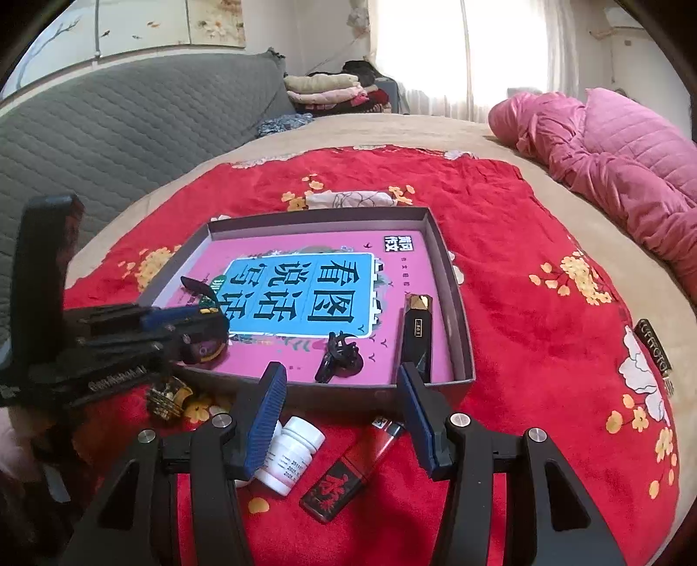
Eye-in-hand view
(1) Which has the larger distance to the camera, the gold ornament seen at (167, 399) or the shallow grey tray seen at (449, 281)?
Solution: That's the shallow grey tray.
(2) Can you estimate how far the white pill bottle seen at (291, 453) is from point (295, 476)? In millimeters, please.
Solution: About 14 millimeters.
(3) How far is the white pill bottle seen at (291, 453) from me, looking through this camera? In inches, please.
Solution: 5.2 inches or so.
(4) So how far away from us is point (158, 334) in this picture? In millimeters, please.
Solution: Estimated at 129 millimeters.
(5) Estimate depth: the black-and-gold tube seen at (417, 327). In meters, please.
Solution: The camera is 0.176 meters from the black-and-gold tube seen at (417, 327).
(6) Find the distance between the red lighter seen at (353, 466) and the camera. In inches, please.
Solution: Roughly 5.3 inches from the viewpoint.
